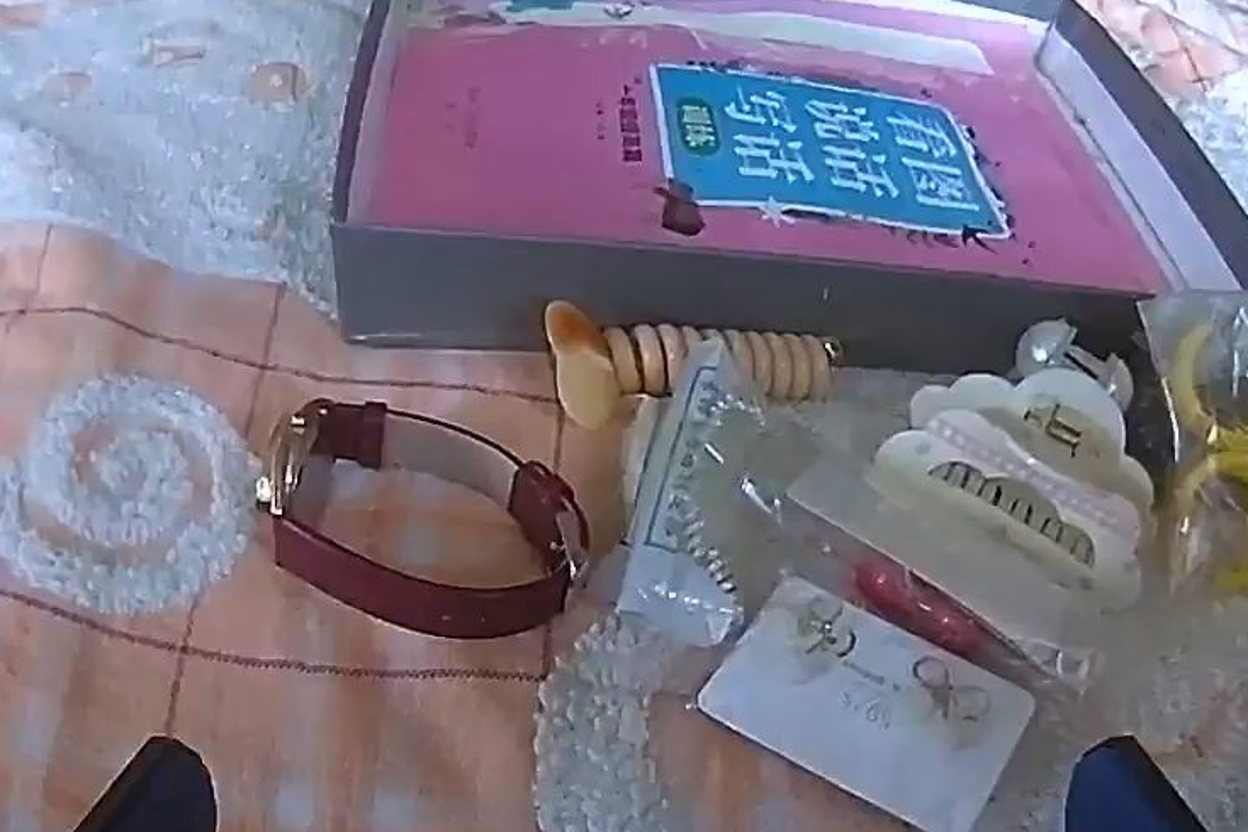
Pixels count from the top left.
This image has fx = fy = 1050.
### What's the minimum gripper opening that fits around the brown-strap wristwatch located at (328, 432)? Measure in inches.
2.8

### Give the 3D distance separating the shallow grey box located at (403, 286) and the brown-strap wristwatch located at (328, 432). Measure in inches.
1.8

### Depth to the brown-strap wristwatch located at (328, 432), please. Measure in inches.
9.2

